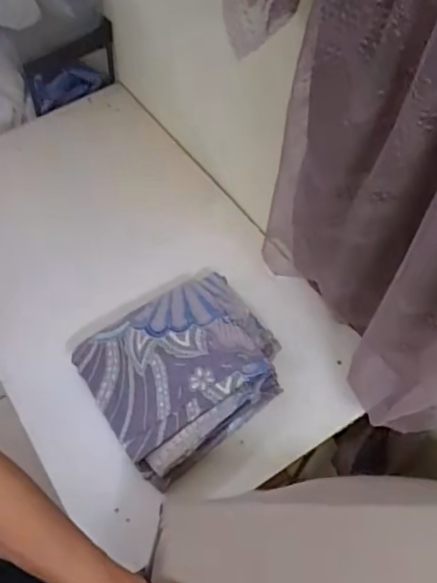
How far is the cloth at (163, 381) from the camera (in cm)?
79.1
